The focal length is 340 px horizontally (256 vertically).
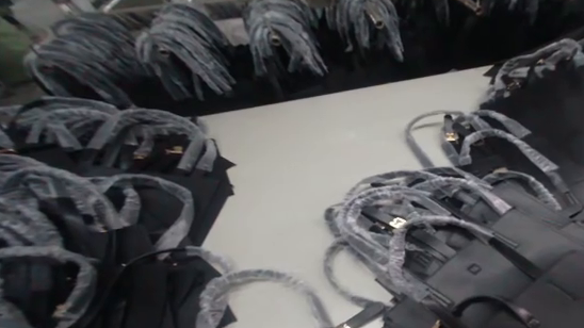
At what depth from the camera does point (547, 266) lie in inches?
15.13

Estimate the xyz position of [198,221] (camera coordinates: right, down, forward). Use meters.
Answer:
(-0.173, 0.156, 0.744)

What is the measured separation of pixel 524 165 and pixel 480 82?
47.1 centimetres

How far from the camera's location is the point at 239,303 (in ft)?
1.840

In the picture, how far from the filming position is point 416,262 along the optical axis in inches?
19.60

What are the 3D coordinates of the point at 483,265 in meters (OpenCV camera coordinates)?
(0.276, 0.198, 0.424)

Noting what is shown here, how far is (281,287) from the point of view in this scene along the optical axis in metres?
0.555

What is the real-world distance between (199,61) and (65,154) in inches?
20.23

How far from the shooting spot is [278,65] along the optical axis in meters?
1.189

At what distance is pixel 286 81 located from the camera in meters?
1.222

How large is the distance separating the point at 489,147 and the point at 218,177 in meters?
0.610

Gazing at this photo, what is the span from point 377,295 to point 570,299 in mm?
288

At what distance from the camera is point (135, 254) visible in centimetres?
63.2

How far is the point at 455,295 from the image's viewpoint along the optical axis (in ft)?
1.336

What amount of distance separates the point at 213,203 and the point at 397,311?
1.601ft

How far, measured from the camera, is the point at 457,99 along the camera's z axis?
83.4 cm

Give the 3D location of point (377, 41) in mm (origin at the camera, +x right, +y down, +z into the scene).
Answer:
(321, -596, 1314)
